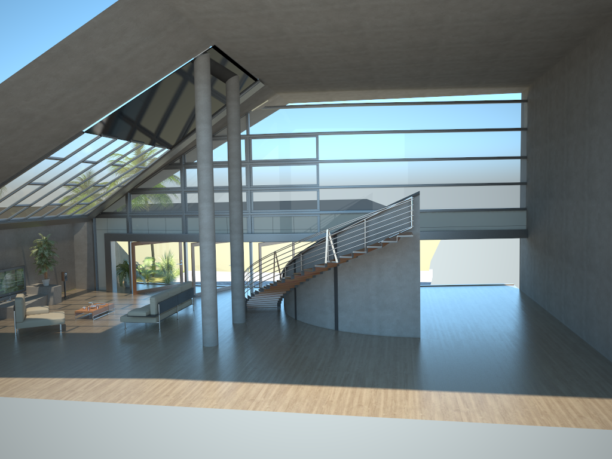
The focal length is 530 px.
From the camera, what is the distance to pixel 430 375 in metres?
10.5

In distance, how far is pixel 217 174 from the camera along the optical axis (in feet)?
62.5

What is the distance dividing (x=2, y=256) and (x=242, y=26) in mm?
11943

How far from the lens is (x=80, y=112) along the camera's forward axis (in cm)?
1192

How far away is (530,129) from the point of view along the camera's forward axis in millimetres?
17779

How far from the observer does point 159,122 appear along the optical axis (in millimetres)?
14954

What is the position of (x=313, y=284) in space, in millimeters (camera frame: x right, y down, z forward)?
(205, 1499, 14523)

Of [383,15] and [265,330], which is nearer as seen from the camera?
[383,15]

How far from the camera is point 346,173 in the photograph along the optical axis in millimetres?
18419

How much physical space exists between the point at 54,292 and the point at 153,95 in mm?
9000

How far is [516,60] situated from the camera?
47.0 ft

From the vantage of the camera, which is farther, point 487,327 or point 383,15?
point 487,327

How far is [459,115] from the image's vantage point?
720 inches

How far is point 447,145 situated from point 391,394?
1112 centimetres

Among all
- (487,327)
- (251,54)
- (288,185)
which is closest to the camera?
(251,54)

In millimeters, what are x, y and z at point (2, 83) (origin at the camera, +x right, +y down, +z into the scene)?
(-5357, -2565, 9342)

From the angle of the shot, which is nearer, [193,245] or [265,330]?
[265,330]

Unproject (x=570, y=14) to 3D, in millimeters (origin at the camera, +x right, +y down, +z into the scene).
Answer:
(5328, -4329, 10679)

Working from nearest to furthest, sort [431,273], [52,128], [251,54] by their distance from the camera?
1. [52,128]
2. [251,54]
3. [431,273]

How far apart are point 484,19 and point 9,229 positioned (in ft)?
52.0

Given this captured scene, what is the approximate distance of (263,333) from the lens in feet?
45.4

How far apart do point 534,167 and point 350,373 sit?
10546 mm

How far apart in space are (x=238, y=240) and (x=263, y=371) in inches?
193
